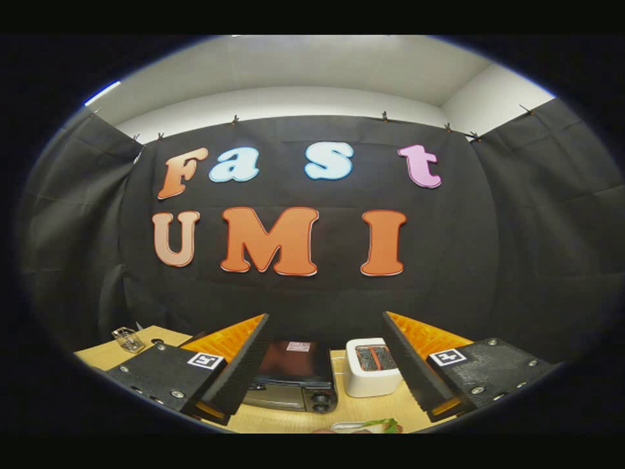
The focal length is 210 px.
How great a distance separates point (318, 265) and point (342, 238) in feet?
0.417

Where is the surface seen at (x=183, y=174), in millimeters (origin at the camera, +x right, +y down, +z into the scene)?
(-553, -299, 762)

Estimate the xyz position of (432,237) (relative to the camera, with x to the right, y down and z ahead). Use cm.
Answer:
(42.4, 0.8, 67.2)

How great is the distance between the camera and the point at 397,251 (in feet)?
2.196

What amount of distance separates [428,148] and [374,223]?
0.453m

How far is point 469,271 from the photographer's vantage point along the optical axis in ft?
2.132

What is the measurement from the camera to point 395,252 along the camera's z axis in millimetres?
668

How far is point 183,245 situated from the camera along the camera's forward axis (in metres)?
0.730

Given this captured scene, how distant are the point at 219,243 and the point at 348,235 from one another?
17.84 inches

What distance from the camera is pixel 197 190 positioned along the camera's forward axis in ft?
2.446

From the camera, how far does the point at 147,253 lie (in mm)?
765

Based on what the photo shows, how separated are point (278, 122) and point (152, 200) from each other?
0.691 m

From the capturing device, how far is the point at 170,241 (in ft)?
2.436

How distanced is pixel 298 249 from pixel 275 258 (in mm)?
85

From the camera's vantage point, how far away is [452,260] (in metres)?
0.659

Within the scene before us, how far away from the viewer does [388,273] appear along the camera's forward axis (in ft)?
2.181

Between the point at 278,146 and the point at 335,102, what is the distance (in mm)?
951

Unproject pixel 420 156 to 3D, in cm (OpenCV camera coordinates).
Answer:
(41.7, -35.6, 70.7)
